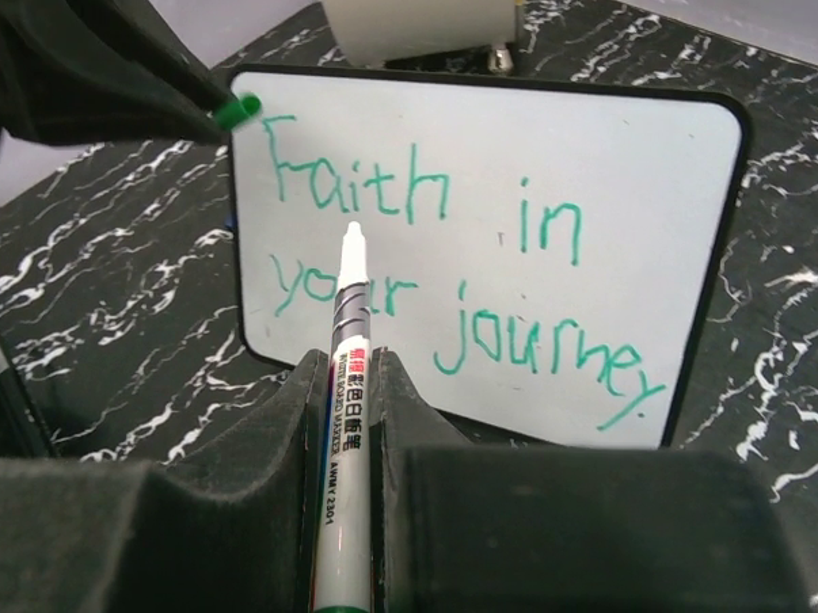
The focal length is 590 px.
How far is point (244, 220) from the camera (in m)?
0.41
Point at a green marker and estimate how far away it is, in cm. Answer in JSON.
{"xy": [243, 107], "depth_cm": 25.0}
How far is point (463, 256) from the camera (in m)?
0.34
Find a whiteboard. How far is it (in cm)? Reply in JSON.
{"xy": [535, 193], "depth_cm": 30.9}
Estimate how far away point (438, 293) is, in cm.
35.6
